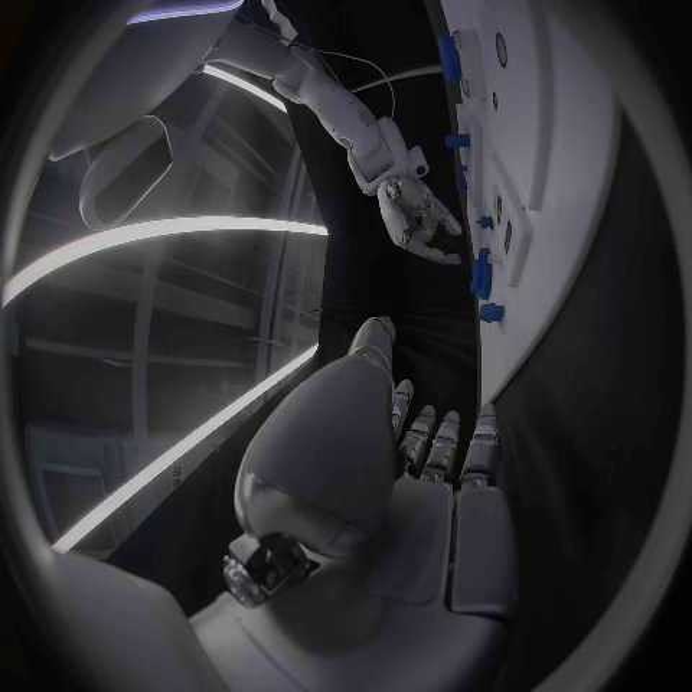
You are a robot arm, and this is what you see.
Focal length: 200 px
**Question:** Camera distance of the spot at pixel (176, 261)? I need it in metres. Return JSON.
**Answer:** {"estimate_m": 1.485}

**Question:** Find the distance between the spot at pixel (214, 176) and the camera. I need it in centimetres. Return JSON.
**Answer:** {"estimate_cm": 181.7}

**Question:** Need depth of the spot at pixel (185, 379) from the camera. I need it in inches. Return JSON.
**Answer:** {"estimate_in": 65.8}

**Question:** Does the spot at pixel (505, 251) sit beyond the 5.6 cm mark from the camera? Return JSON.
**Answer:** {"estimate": true}

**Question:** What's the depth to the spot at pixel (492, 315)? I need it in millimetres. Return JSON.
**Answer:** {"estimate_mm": 143}

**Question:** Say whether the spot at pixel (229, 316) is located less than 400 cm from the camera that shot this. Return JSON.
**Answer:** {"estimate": true}

